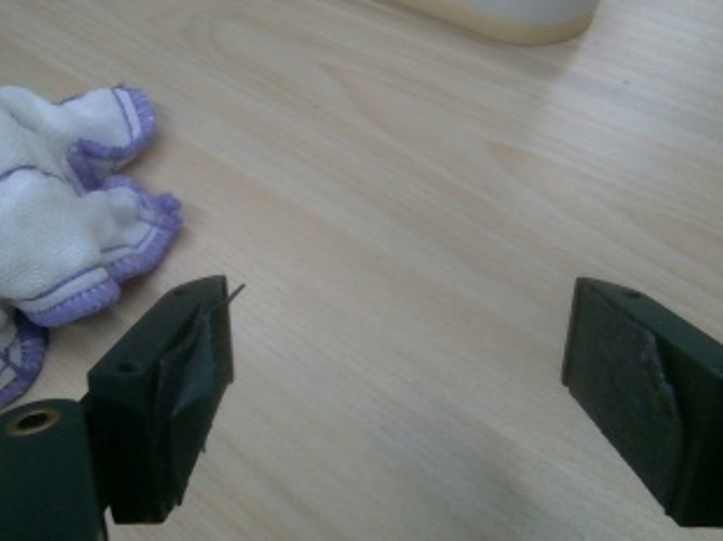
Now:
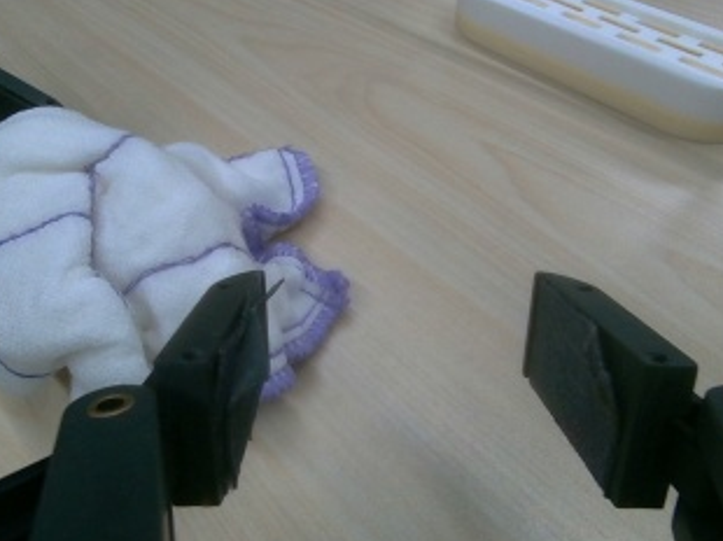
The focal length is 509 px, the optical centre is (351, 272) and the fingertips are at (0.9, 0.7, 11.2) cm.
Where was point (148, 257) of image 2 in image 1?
out of view
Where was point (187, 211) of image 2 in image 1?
out of view
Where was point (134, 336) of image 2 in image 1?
out of view
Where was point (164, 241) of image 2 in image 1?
out of view
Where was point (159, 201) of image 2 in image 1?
out of view
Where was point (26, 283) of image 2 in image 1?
out of view
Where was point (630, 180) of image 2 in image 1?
[463, 86]
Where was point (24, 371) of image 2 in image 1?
out of view
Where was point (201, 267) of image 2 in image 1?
out of view
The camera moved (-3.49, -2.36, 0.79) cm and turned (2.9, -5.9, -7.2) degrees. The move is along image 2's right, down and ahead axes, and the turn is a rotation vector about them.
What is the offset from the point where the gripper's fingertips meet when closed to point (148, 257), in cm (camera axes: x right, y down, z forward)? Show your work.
Same point in image 1: out of view, so can't triangulate
Depth by eye ≈ 12.8 cm
Right of the camera = (x − centre x) × depth ÷ focal length = (148 − 351) × 12.8 ÷ 509 = -5.1 cm
Down from the camera = (y − centre y) × depth ÷ focal length = (257 − 272) × 12.8 ÷ 509 = -0.4 cm
Offset = (right, down, depth) − fingertips = (-5.1, -0.4, 12.8) − (0.9, 0.7, 11.2) = (-6.0, -1.1, 1.6) cm
Would the fingertips close on that exact spot? no
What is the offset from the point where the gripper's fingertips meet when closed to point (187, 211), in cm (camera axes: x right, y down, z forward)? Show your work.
Same point in image 1: out of view, so can't triangulate
Depth by eye ≈ 13.3 cm
Right of the camera = (x − centre x) × depth ÷ focal length = (187 − 351) × 13.3 ÷ 509 = -4.3 cm
Down from the camera = (y − centre y) × depth ÷ focal length = (211 − 272) × 13.3 ÷ 509 = -1.6 cm
Offset = (right, down, depth) − fingertips = (-4.3, -1.6, 13.3) − (0.9, 0.7, 11.2) = (-5.2, -2.3, 2.1) cm
Would the fingertips close on that exact spot? no
